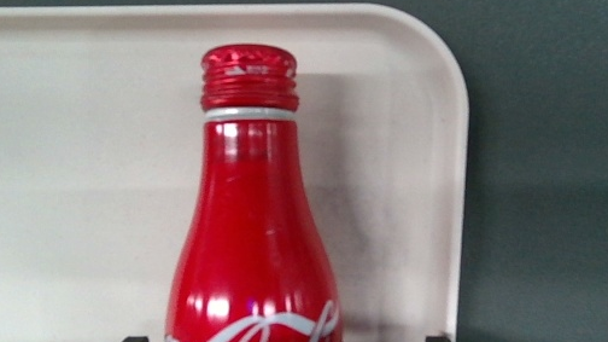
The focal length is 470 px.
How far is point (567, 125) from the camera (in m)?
0.163
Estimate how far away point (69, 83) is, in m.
0.185
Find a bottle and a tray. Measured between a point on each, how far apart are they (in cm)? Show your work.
Bottle: pixel (256, 294), depth ≈ 12.4 cm
Tray: pixel (65, 198), depth ≈ 18.6 cm
Difference in the image plane ≈ 8.8 cm
Depth difference = 18.6 - 12.4 = 6.2 cm
Total distance = sqrt(difference in the image plane^2 + depth difference^2) = sqrt(8.8^2 + 6.2^2) = 10.8 cm
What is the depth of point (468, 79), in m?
0.167
